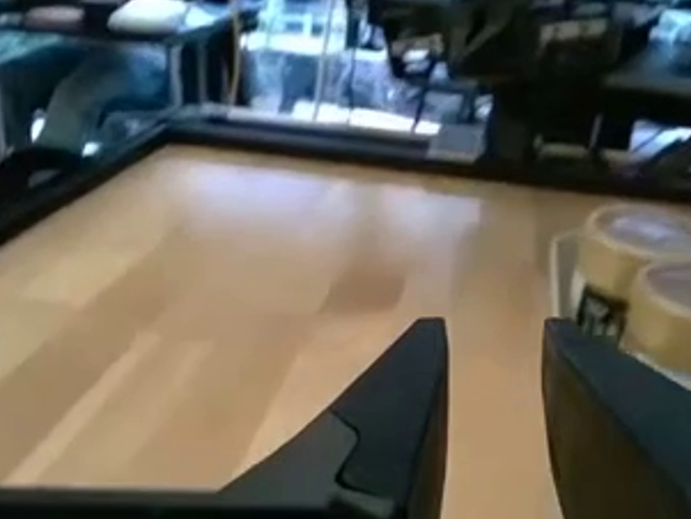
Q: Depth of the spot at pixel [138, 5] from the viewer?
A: It's roughly 217.6 cm from the lens.
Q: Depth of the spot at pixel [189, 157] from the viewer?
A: It's roughly 76.6 cm from the lens.
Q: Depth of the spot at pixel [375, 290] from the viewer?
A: It's roughly 51.8 cm from the lens.
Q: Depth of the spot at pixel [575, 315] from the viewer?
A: It's roughly 34.2 cm from the lens.
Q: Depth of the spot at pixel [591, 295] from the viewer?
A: It's roughly 32.9 cm from the lens.
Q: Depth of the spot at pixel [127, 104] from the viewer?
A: It's roughly 265.6 cm from the lens.
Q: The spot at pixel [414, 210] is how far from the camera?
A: The spot at pixel [414, 210] sits about 65.9 cm away.
